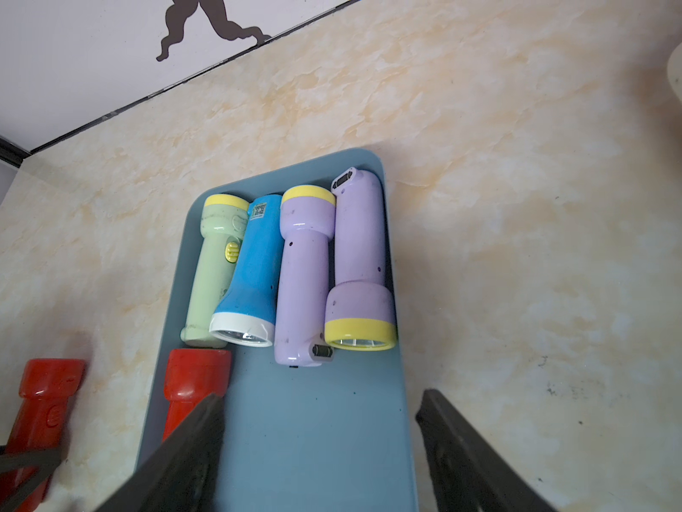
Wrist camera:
**What's the depth to pixel 135,91?**
approx. 0.489 metres

**Give an estimate of the distance between pixel 369,49 and pixel 659,77.**
approx. 0.241 metres

**Which of pixel 642,50 or pixel 142,31 is the shorter distance from the camera?**
pixel 642,50

**what is distance of pixel 369,49 to the camera**
approx. 0.321 metres

**hey which is further back, pixel 251,46 or pixel 659,77**
pixel 251,46

**I'd like the distance from the camera to pixel 296,225.**
approx. 0.213 metres

**In three-dimensional space, how far apart are pixel 135,91 and pixel 642,50?**
approx. 0.664 metres

